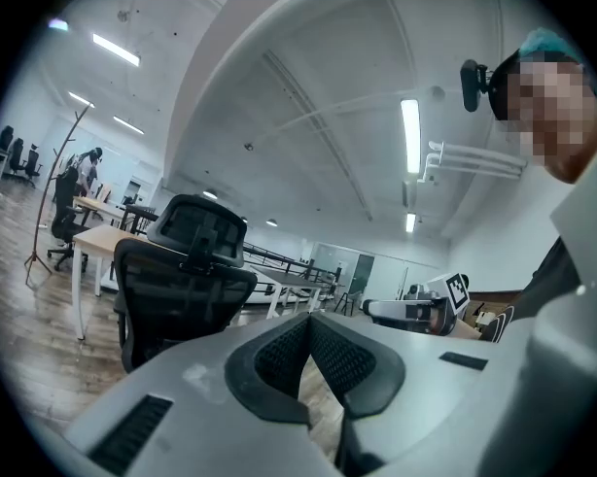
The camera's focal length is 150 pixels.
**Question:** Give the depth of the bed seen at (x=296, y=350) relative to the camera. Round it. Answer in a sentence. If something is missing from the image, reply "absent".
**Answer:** absent

**Question:** Work out how far the spot at (x=242, y=242) is from the camera's viewpoint. Round it. Tell me briefly.
**Answer:** About 58 cm.

